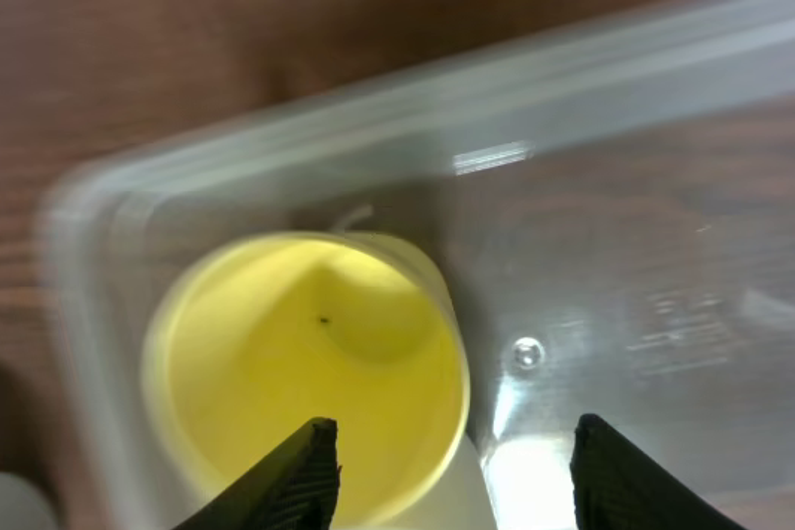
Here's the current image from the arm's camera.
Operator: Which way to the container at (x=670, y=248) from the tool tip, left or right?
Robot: Right!
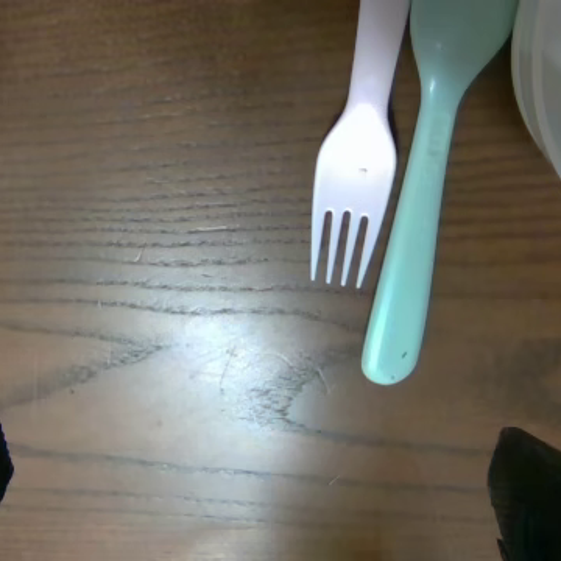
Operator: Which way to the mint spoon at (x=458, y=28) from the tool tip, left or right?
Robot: Right!
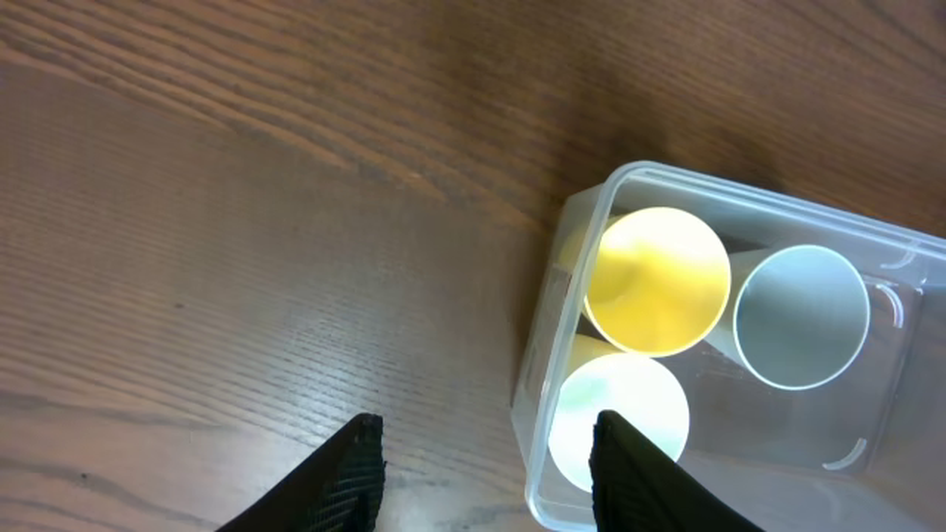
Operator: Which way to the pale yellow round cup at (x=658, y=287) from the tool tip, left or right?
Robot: Right!
